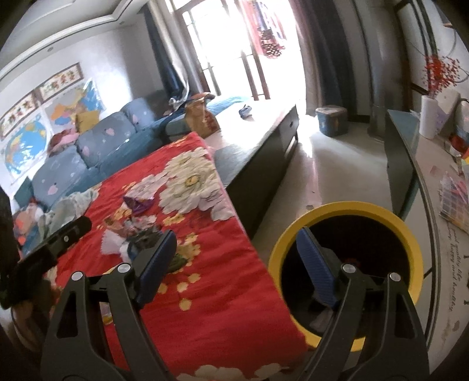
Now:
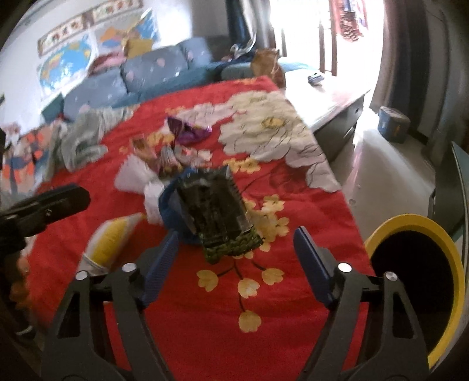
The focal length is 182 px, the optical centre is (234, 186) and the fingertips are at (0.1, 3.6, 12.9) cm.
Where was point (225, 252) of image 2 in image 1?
[167, 272]
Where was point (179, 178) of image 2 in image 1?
[133, 238]
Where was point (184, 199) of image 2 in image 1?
[137, 248]
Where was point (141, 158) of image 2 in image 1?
[113, 230]
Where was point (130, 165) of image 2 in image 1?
[107, 236]
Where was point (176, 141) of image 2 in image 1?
[132, 214]
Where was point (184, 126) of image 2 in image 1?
[135, 201]
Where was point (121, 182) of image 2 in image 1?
[105, 249]
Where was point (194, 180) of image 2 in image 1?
[139, 237]
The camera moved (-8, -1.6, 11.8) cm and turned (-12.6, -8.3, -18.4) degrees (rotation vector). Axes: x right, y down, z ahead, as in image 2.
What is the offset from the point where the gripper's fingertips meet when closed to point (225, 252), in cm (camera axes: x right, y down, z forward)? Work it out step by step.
Same point in image 1: (167, 272)
Lens distortion: too large to triangulate
Estimated depth ≈ 13.9 cm
Right of the camera ≈ -0.7 cm
Down from the camera ≈ 5.3 cm
Offset = (right, down, depth) - fingertips = (-0.7, 5.3, 13.9) - (0.1, 3.6, 12.9) = (-0.8, 1.7, 1.0) cm
Between the fingers? no
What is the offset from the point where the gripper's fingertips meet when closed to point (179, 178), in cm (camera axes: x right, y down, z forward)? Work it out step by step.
Same point in image 1: (133, 238)
Lens distortion: too large to triangulate
Estimated depth ≈ 14.5 cm
Right of the camera = (x - centre x) * depth / focal length = (179 - 234) * 14.5 / 182 = -4.4 cm
Down from the camera = (y - centre y) * depth / focal length = (178 - 186) * 14.5 / 182 = -0.6 cm
Offset = (right, down, depth) - fingertips = (-4.4, -0.6, 14.5) - (0.1, 3.6, 12.9) = (-4.5, -4.2, 1.6) cm
Between the fingers? no
